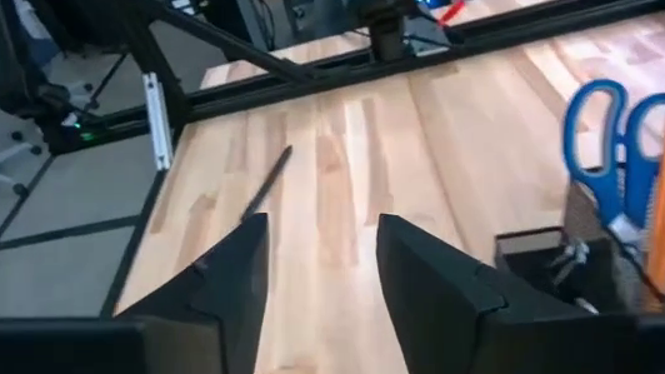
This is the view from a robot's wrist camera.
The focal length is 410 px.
TCP lateral offset to the scissors at x=623, y=210 (millimeters; count right as positive): 211
forward reach from fingertips to the scissors at x=623, y=210 (millimeters): 145
